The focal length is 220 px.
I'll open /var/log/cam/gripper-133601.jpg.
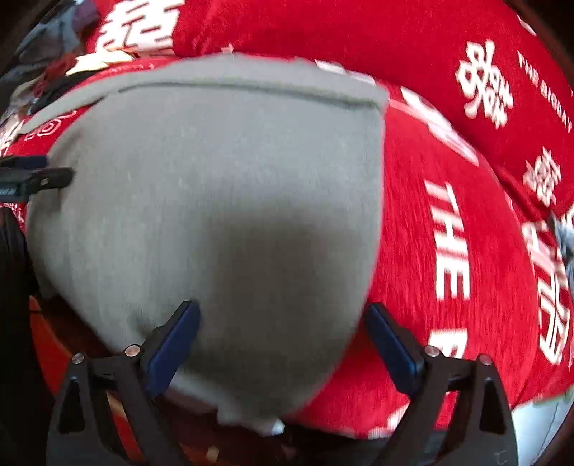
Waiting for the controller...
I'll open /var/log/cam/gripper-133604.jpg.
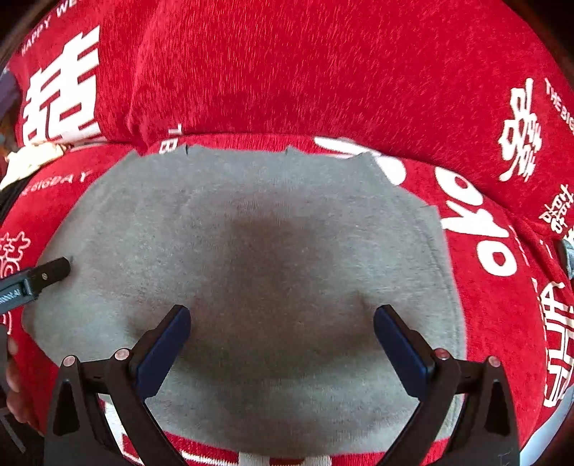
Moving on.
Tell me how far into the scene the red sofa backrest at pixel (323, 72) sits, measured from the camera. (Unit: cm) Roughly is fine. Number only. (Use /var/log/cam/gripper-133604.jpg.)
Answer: 18
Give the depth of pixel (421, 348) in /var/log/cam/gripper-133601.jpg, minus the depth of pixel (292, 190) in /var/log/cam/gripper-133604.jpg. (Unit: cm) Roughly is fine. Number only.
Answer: -13
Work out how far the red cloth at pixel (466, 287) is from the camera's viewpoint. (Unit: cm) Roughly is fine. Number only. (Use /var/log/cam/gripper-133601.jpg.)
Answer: 11
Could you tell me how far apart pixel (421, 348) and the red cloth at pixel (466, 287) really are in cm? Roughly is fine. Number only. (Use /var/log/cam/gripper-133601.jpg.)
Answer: 8
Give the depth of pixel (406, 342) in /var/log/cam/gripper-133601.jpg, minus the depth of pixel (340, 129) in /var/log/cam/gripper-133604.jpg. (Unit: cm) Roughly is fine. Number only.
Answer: -18
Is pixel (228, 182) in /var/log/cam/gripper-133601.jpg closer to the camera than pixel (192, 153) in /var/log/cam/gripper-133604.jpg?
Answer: yep
